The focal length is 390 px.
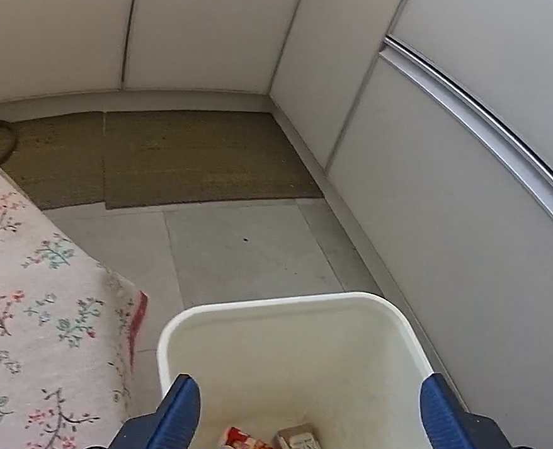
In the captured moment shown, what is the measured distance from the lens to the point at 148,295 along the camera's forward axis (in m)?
0.613

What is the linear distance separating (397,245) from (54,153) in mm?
780

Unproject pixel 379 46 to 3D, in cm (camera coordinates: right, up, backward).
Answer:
(17.7, 33.2, -64.2)

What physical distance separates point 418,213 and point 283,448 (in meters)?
0.402

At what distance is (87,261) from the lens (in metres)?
0.317

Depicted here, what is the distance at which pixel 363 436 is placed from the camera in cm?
38.5

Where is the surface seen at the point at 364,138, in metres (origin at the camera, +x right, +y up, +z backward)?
(0.161, 0.162, -0.701)

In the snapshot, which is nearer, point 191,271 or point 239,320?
point 239,320

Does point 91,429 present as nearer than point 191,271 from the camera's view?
Yes

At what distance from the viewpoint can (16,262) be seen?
291mm

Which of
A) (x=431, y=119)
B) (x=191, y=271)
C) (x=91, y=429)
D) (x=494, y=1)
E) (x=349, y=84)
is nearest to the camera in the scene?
(x=91, y=429)

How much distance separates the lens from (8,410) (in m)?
0.198

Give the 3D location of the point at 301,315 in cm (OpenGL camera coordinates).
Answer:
(2.2, -8.0, -33.6)

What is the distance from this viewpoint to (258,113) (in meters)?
1.148

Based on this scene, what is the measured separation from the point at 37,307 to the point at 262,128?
2.947ft

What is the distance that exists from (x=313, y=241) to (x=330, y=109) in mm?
284

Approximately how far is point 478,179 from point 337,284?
1.160 feet

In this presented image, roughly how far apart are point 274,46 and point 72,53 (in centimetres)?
52.2

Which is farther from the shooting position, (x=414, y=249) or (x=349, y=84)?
(x=349, y=84)

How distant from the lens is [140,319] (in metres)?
0.370

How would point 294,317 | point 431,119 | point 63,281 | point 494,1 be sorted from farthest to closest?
point 431,119
point 494,1
point 294,317
point 63,281

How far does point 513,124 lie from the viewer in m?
0.415

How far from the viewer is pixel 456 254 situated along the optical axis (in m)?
0.514
